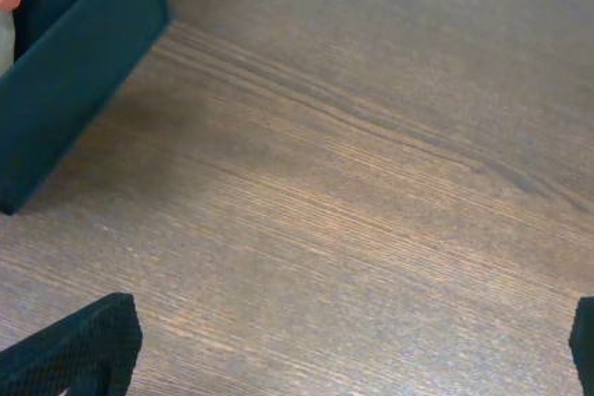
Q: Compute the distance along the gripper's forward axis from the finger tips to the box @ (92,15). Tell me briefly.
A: Depth-wise, along the approach, the box @ (92,15) lies in front of the fingers by 20.4 centimeters.
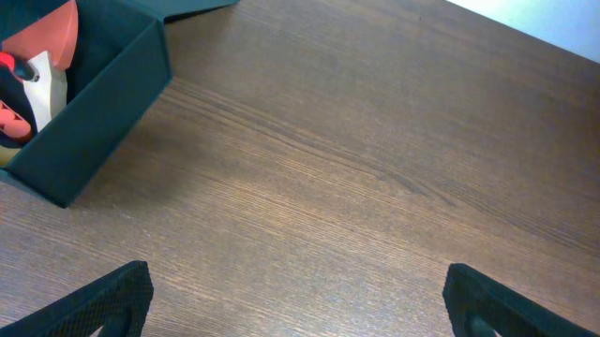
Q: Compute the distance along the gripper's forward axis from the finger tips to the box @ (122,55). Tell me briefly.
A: Depth-wise, along the approach, the box @ (122,55) lies in front of the fingers by 20.4 centimeters.
